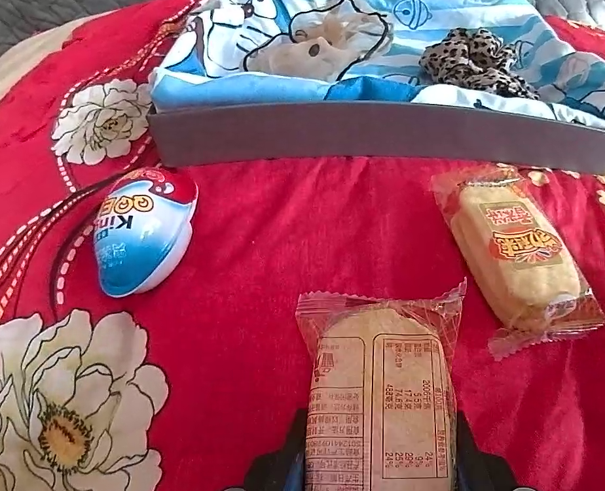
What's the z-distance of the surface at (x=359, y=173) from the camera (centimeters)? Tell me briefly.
Its depth is about 22.0 cm.

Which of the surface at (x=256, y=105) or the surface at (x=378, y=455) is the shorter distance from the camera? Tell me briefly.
The surface at (x=378, y=455) is closer.

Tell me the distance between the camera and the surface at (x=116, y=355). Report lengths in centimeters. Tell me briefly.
About 16.2 cm from the camera.

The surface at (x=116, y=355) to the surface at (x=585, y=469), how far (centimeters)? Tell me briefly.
I'd say 20.1 cm.

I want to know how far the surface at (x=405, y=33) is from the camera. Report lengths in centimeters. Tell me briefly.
The camera is 34.8 cm from the surface at (x=405, y=33).

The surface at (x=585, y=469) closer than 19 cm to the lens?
Yes.

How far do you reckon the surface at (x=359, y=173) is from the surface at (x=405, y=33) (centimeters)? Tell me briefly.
About 22.1 cm.

